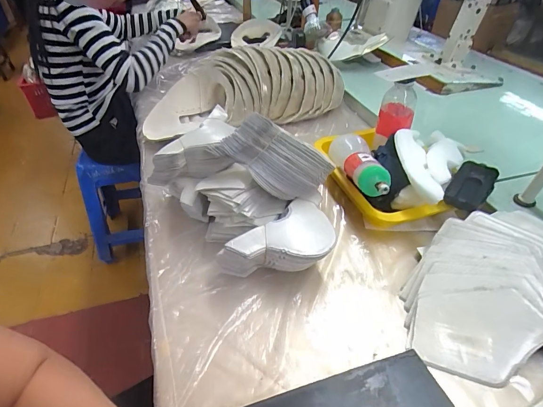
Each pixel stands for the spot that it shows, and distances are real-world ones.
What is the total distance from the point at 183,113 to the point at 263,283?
1.593 feet

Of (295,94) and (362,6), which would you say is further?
(362,6)

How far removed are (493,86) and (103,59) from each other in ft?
3.389

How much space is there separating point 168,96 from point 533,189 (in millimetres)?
722

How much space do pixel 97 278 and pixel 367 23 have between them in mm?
1460

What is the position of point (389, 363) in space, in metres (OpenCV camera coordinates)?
(0.127, 0.173, 0.379)

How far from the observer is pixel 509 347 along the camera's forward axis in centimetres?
39.3

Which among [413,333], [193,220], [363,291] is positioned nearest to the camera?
[413,333]

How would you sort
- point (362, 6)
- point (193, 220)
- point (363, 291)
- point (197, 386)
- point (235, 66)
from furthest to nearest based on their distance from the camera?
point (362, 6) → point (235, 66) → point (193, 220) → point (363, 291) → point (197, 386)

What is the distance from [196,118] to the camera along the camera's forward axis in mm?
774

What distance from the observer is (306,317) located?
443 mm

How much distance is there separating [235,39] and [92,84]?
565 mm

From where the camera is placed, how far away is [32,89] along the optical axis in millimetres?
1497

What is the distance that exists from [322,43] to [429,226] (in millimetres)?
712

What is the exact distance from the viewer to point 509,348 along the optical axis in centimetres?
39.3

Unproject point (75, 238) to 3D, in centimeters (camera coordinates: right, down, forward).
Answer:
(-89.9, 16.3, 147.7)

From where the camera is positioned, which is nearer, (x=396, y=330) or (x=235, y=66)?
(x=396, y=330)

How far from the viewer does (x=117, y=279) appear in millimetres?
1389

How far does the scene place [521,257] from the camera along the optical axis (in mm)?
425

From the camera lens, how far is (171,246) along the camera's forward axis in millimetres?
522

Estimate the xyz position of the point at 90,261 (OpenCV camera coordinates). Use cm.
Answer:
(-79.3, 25.2, 141.2)

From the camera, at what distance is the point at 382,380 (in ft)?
1.202

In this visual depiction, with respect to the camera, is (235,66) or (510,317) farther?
(235,66)
